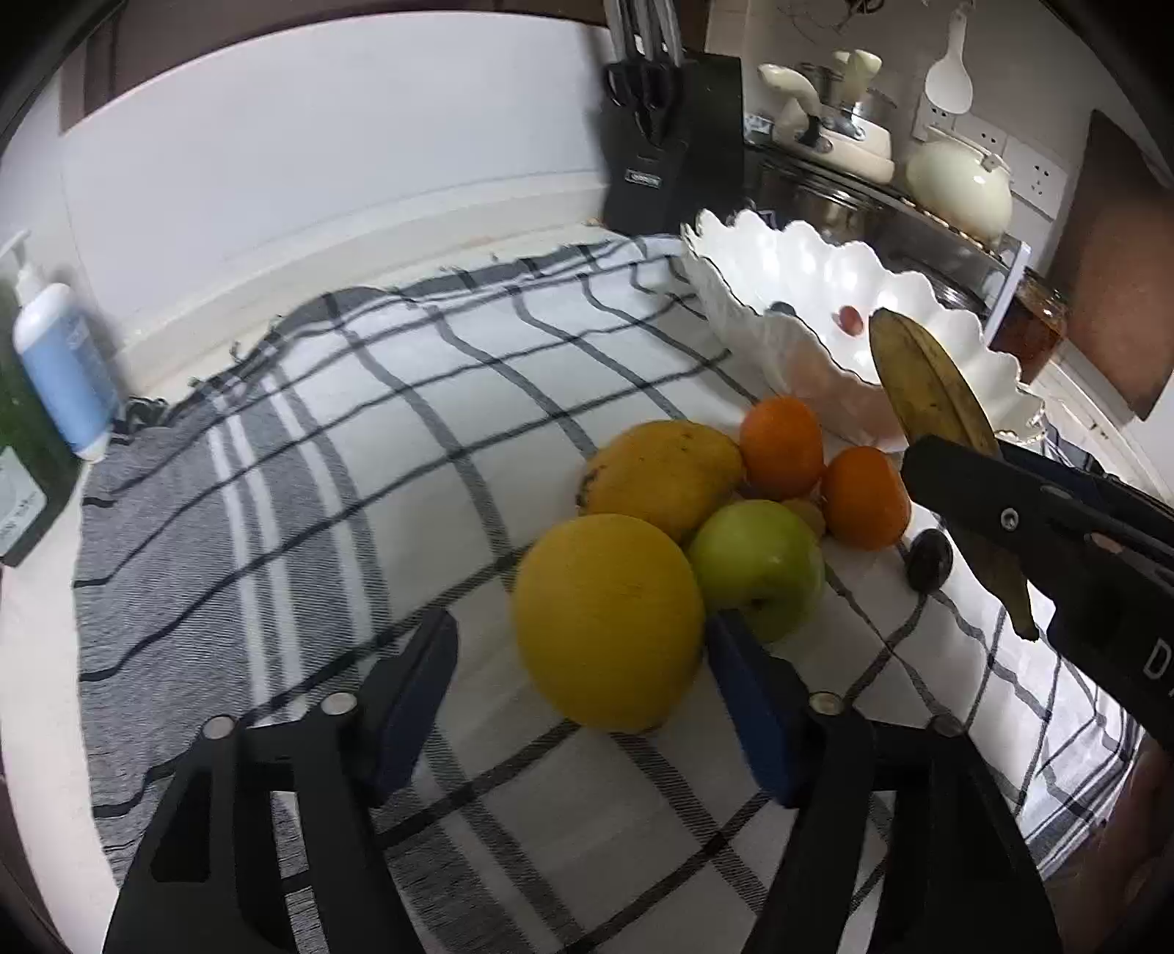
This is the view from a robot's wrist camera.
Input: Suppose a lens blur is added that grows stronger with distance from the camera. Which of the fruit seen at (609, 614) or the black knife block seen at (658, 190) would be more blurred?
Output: the black knife block
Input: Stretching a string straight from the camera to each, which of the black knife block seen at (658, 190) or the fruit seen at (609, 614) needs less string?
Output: the fruit
